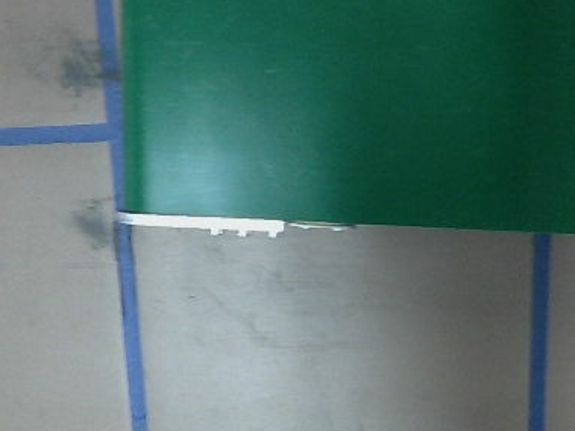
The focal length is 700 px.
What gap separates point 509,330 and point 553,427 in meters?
0.067

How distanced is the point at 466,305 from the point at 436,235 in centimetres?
4.5

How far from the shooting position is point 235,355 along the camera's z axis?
0.416 m

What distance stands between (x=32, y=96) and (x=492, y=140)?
0.254m

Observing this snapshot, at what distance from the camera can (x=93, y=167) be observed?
1.340 feet

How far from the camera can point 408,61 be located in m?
0.321

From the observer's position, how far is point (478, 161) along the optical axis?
32.1 centimetres

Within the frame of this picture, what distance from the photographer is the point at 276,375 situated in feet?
1.361

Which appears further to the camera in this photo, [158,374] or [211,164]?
[158,374]

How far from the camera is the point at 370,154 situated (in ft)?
1.065

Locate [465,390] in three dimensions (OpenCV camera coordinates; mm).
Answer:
(105, 104, 407)

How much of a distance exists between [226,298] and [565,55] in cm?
22.3

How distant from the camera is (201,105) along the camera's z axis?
1.081 ft

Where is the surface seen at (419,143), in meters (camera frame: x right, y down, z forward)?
(0.061, -0.033, 0.323)

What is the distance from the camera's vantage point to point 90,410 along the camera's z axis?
42.7 cm

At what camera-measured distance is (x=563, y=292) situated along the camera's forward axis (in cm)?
39.6

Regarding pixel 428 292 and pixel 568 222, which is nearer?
pixel 568 222

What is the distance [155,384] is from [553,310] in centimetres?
23.9

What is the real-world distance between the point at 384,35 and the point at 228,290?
17.3 cm

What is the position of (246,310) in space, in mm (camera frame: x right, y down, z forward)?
(-24, 56, 412)

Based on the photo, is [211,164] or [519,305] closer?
[211,164]
